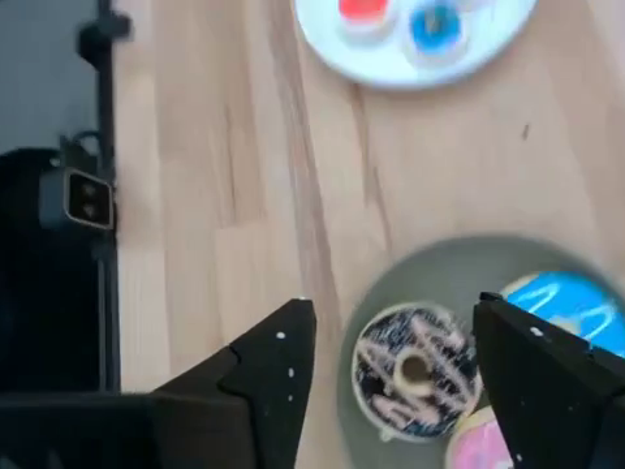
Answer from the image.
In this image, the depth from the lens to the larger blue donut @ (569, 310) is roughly 23.3 centimeters.
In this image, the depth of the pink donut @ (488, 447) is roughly 22.1 centimeters.
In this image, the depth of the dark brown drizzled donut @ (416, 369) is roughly 24.9 centimeters.
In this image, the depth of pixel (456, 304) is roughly 27.4 centimeters.
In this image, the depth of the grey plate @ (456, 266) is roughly 28.0 centimeters.
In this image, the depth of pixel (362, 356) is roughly 26.4 centimeters.
